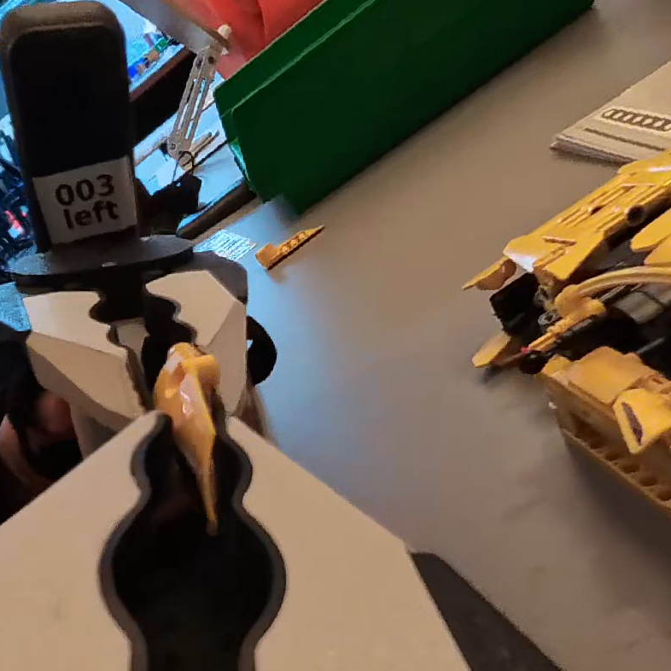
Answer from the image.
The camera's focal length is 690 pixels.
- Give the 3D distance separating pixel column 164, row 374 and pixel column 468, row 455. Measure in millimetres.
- roughly 151 mm
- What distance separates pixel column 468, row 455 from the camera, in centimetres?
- roughly 27.6 cm
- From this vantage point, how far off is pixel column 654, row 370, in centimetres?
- roughly 20.8 cm
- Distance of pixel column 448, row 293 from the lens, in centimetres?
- roughly 39.2 cm
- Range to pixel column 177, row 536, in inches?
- roughly 11.1 in
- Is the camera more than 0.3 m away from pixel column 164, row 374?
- nope
